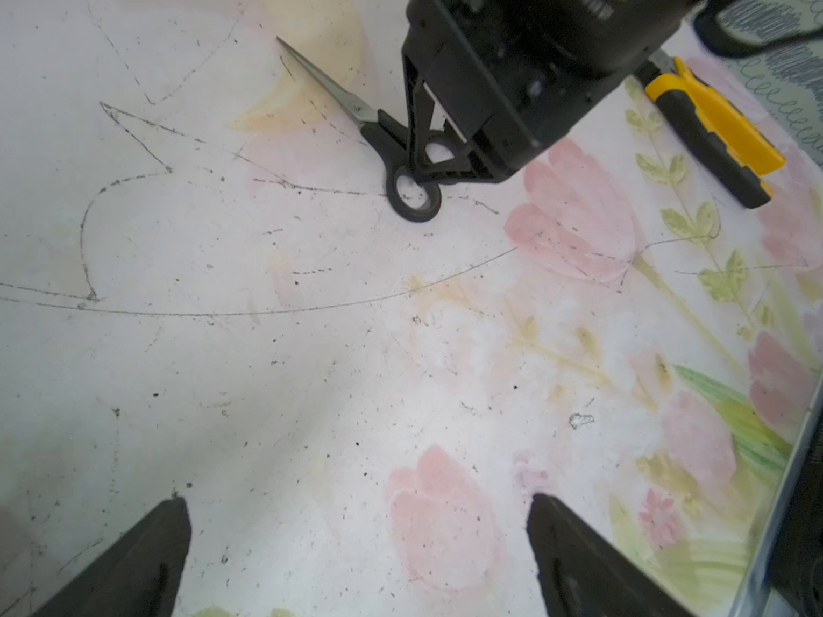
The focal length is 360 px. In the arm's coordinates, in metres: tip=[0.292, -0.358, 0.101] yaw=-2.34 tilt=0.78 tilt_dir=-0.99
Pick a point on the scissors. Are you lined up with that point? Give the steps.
Scissors: pixel (384, 133)
Where the gripper would land if lowered straight down: (323, 479)
Gap right in the picture ~ 0.031 m
Gap up in the picture ~ 0.181 m
Picture right, in the arm's axes = (cos(yaw), sin(yaw)) = (cos(-2.34), sin(-2.34)) = (-0.696, -0.718)
Picture up, in the arm's axes = (-sin(yaw), cos(yaw)) = (0.718, -0.696)
Move = gap right * picture right + gap up * picture up = 0.031 * (-0.696, -0.718) + 0.181 * (0.718, -0.696) = (0.108, -0.148) m
Target = tip + move = (0.292, -0.358) + (0.108, -0.148) = (0.400, -0.506) m
Length of the move = sqrt(0.108**2 + (-0.148)**2) = 0.183 m
Lined up (within 0.02 m)? 0.183 >= 0.02, so no
